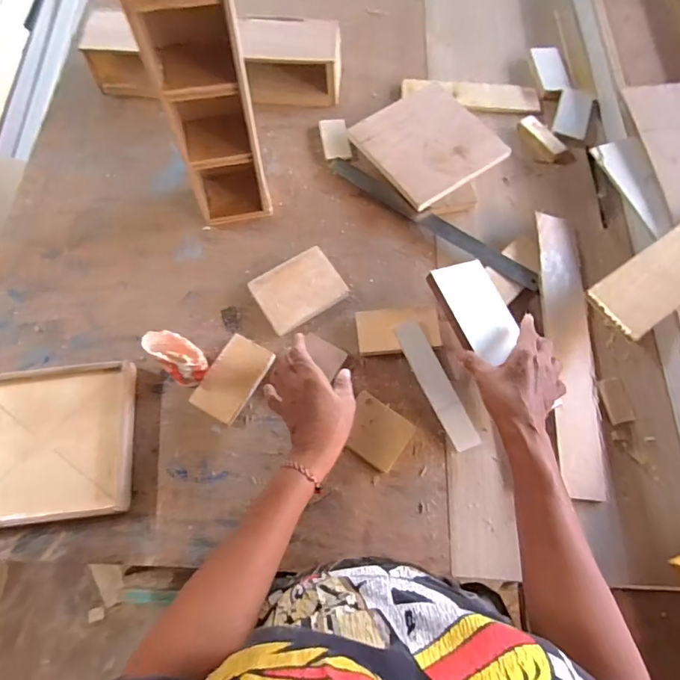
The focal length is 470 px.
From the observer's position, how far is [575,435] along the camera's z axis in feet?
1.70

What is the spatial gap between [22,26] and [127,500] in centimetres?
206.5

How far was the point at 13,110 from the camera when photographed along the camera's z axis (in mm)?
1604

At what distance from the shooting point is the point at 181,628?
32.3cm

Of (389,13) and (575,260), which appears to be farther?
(389,13)

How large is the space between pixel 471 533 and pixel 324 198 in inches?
18.09

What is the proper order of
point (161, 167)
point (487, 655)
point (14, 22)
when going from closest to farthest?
point (487, 655)
point (161, 167)
point (14, 22)

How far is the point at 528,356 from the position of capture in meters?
0.45

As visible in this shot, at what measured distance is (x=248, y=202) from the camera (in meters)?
0.63

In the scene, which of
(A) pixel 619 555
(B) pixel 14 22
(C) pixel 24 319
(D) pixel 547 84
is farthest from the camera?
(B) pixel 14 22

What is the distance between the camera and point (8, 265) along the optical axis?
594 mm

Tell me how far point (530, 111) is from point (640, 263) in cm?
30.9

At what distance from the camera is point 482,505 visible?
502 mm

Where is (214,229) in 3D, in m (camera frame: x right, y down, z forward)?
(-0.167, -0.146, 0.621)

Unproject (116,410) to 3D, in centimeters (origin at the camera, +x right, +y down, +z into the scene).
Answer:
(-24.6, 7.7, 51.4)

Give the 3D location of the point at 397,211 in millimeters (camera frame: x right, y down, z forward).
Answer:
(79, -176, 639)

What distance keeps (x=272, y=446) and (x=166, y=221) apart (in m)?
0.33

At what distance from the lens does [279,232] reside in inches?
24.73

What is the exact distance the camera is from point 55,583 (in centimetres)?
117.0

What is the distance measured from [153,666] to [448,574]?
28.9 centimetres

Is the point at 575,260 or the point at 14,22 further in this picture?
the point at 14,22

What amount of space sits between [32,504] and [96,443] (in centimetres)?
8.2

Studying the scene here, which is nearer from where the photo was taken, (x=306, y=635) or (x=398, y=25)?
(x=306, y=635)
